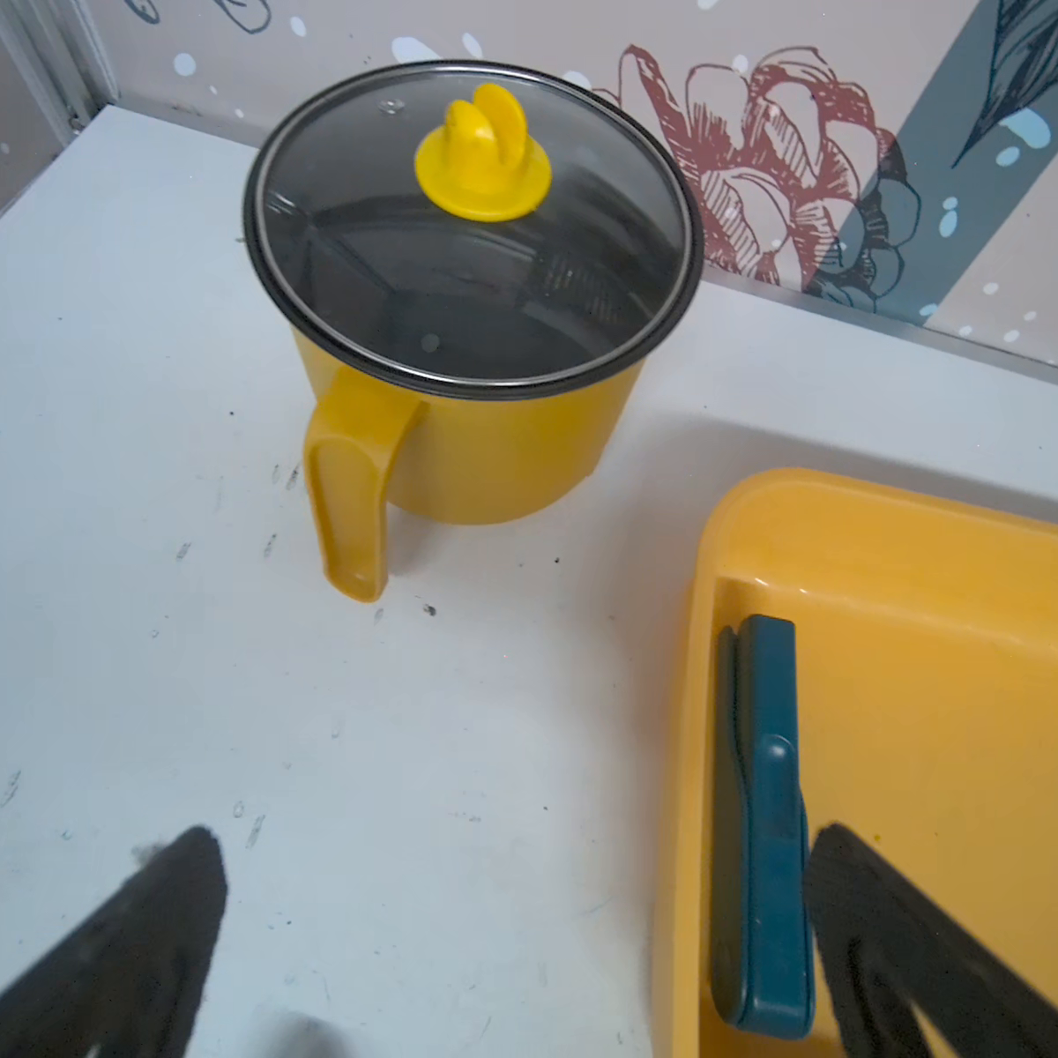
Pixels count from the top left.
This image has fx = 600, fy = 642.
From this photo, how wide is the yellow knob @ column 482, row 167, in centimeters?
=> roughly 4.0 centimeters
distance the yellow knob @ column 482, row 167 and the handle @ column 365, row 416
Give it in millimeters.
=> Roughly 89 millimeters.
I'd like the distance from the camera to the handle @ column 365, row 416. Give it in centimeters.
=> That's 18.9 centimeters.
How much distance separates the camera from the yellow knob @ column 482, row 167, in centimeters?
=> It's roughly 20.1 centimeters from the lens.
